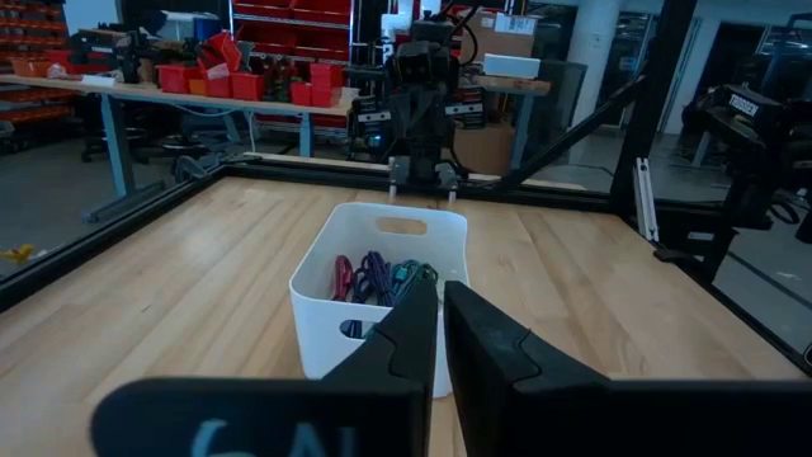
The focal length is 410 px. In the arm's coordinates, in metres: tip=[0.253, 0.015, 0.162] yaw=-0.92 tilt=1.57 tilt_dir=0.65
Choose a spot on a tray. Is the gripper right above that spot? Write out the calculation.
Tray: pixel (329, 305)
Where the gripper would land: below the image
Offset right in the image: about -0.055 m
Offset up in the image: about 0.140 m
Image right, in the arm's axes = (cos(yaw), sin(yaw)) = (cos(-0.92), sin(-0.92)) = (0.606, -0.796)
Image up, in the arm's axes = (-sin(yaw), cos(yaw)) = (0.796, 0.606)
Move = offset right * image right + offset up * image up = -0.055 * (0.606, -0.796) + 0.140 * (0.796, 0.606) = (0.078, 0.129) m
Goal = tip + move = (0.253, 0.015) + (0.078, 0.129) = (0.331, 0.144) m
Length of the move = sqrt(0.078^2 + 0.129^2) = 0.151 m
Lined up (within 0.02 m)? 0.151 >= 0.02, so no
